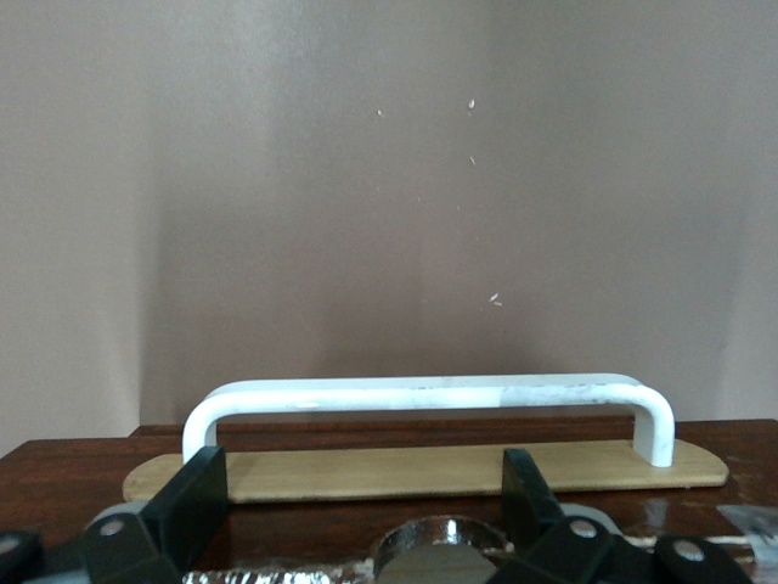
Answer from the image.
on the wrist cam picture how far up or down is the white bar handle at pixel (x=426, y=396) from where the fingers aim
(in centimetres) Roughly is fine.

up by 3 cm

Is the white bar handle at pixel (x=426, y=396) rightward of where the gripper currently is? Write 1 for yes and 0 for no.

1

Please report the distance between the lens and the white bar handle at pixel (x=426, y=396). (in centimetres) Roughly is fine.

approximately 17 cm

